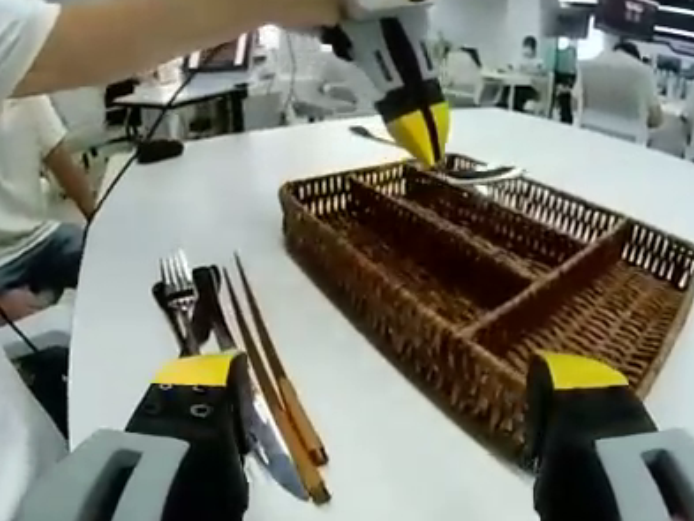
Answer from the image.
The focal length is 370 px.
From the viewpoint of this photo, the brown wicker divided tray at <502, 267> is twenty-five centimetres away.
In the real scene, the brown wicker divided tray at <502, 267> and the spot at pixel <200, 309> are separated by twenty-three centimetres, point to point.
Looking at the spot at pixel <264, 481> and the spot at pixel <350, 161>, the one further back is the spot at pixel <350, 161>.
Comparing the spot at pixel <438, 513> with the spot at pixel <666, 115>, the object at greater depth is the spot at pixel <666, 115>.
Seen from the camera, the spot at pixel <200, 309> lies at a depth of twenty-eight centimetres.
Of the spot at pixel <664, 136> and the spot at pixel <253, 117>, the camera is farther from the spot at pixel <253, 117>.
